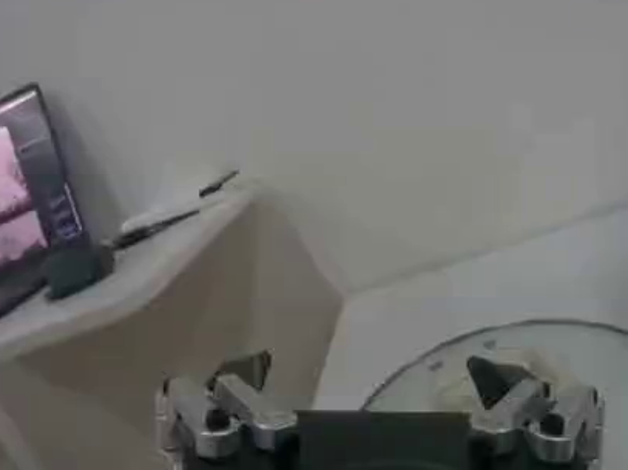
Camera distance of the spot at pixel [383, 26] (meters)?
Approx. 0.610 m
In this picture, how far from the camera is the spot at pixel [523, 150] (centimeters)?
Approx. 62.8 cm
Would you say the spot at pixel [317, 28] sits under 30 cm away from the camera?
No
